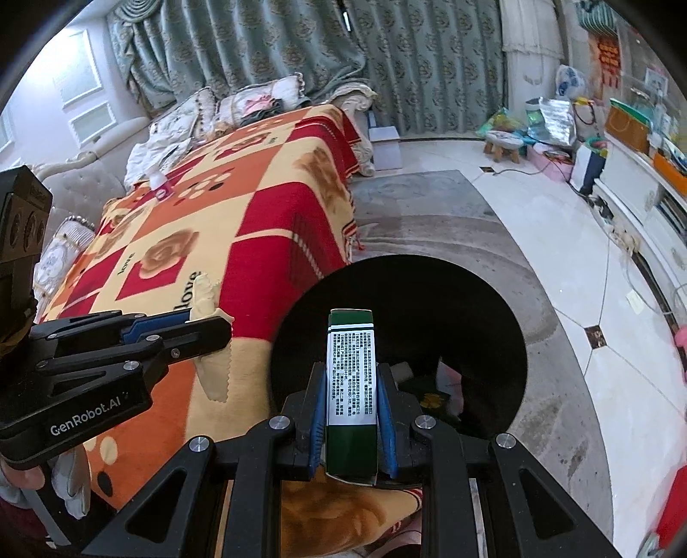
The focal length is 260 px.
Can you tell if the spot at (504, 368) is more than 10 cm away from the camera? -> Yes.
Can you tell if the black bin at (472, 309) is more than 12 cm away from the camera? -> Yes.
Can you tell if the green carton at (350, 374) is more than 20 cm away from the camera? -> No.
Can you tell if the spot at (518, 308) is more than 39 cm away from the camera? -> Yes.
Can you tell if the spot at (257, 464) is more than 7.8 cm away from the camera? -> No.
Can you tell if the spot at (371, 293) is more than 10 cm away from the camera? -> Yes.
